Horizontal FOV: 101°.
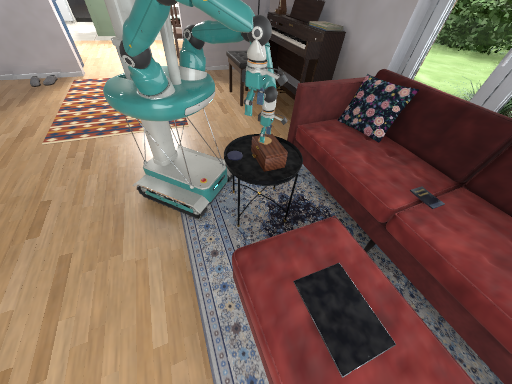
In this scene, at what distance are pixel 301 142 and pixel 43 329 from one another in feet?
5.760

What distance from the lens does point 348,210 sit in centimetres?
131.3

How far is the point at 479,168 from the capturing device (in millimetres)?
1142

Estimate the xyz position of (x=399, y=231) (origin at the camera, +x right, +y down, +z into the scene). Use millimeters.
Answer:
(690, 190, 1016)

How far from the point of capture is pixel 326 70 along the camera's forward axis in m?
2.355

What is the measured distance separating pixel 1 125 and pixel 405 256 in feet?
11.593

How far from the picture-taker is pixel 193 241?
1320 mm

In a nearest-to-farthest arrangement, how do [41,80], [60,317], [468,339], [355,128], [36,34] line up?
1. [468,339]
2. [60,317]
3. [355,128]
4. [36,34]
5. [41,80]

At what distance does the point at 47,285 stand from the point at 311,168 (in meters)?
1.693

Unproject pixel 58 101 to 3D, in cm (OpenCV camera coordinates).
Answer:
(-234.0, -107.2, 250.4)

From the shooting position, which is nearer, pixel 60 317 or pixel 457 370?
pixel 457 370

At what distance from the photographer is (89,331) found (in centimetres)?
97.1

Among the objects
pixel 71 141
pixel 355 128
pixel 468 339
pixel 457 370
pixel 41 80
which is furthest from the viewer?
pixel 41 80

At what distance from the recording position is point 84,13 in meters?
5.648

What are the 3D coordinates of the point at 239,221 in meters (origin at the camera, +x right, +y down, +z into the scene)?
(-0.108, 0.192, 1.379)

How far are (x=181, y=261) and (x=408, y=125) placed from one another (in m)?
1.653

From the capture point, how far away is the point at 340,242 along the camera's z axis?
88.4 centimetres

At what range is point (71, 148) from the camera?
1.899 m

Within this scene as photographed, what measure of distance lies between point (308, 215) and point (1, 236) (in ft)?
6.316

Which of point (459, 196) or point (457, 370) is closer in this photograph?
point (457, 370)

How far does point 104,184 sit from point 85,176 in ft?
0.655

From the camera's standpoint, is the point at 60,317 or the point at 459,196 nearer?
the point at 60,317

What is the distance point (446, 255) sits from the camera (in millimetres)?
870
